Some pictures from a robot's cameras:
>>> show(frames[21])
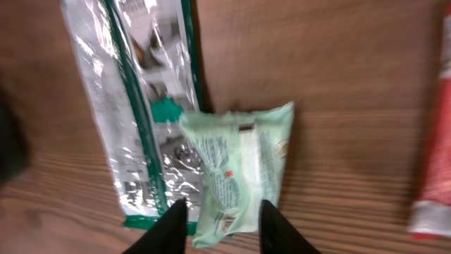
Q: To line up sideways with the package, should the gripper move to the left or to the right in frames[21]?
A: Left.
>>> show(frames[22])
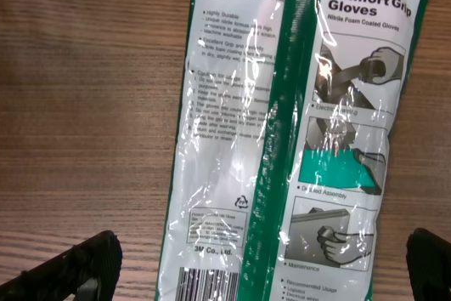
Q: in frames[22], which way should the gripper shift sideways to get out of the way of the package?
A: Left.
